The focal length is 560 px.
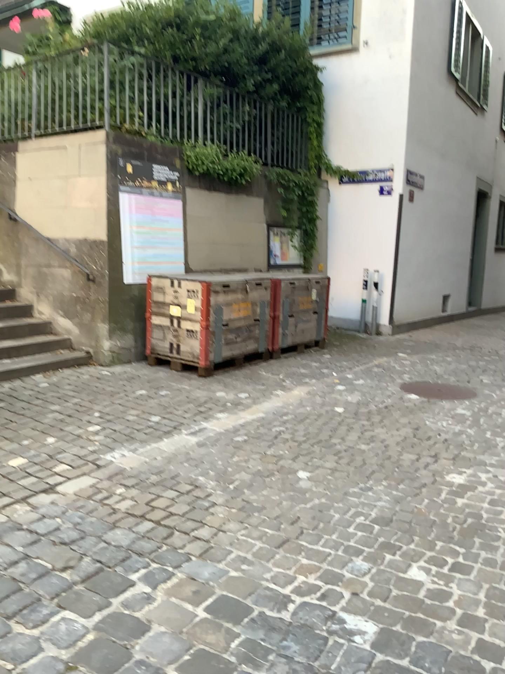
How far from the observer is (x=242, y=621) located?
189 centimetres

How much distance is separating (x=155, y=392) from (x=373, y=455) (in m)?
2.07

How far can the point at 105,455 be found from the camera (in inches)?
133

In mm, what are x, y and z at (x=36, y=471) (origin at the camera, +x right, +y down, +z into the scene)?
(-1198, 790, 3123)

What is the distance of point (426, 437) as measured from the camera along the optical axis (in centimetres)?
375

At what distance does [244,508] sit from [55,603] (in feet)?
3.25

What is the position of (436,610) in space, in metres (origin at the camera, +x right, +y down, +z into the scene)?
(0.64, 0.97, 1.92)

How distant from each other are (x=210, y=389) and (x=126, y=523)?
2447mm

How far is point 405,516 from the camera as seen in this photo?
2.63m

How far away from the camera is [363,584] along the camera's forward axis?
2084 millimetres

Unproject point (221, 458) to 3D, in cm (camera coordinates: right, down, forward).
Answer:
(-18, 77, 337)

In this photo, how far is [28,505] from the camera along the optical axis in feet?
8.95

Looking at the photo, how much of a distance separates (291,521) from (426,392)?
2.68 m

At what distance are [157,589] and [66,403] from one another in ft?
8.22

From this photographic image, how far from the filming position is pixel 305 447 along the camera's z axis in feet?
11.7

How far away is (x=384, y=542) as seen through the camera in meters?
2.39

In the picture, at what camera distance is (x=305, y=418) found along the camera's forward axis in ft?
13.7
